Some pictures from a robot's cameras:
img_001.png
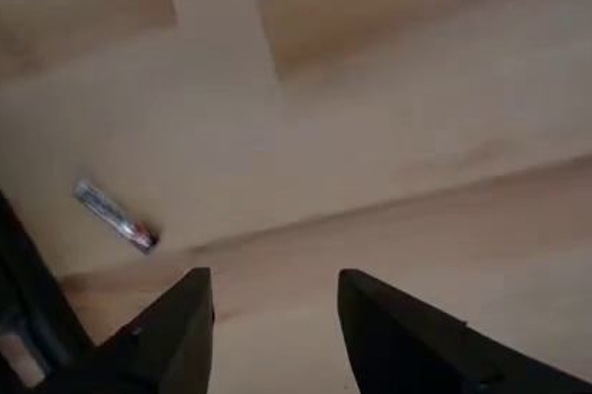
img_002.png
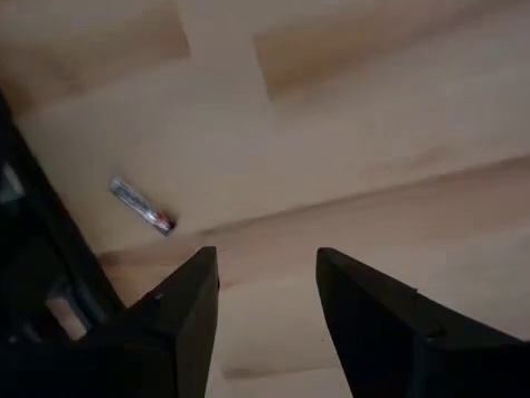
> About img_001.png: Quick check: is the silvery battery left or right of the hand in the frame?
Left.
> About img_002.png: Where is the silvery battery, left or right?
Left.
